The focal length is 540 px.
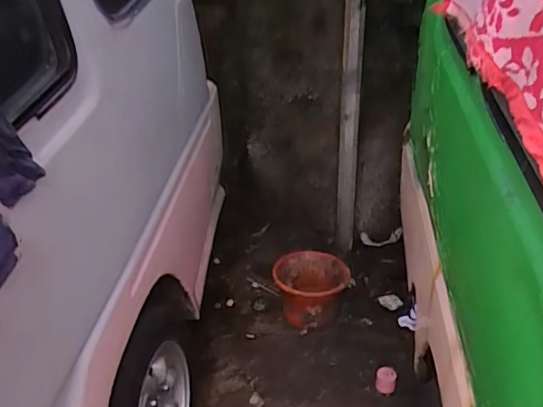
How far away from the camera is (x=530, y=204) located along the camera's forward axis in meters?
0.565

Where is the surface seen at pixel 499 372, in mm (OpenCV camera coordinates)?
(288, 214, 661)

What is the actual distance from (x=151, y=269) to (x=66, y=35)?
460 millimetres

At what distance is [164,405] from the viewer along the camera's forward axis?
53.37 inches

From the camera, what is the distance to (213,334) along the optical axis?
1938 mm

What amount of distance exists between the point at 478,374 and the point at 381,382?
37.31 inches

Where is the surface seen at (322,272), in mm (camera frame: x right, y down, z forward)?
(187, 251, 1934)

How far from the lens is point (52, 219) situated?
2.807ft

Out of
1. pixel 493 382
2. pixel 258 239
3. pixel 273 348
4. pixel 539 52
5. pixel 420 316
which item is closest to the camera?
pixel 539 52

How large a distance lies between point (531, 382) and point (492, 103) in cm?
37.0

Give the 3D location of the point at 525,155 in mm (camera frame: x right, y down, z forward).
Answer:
(279, -52, 573)

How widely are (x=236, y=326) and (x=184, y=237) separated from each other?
754 millimetres

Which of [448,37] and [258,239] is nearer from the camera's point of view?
[448,37]

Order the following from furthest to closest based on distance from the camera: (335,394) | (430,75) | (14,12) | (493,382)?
(335,394) > (430,75) > (14,12) > (493,382)

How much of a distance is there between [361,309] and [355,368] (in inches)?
10.15

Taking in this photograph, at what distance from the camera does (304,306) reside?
1.775 meters

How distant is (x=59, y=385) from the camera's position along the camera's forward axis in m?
0.902

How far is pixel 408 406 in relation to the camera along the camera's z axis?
154.3 centimetres

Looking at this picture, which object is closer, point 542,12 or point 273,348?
point 542,12

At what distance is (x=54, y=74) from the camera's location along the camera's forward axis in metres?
0.917

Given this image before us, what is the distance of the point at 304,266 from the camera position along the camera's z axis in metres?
1.939

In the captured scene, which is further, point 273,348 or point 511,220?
point 273,348

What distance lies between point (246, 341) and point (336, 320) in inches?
12.66
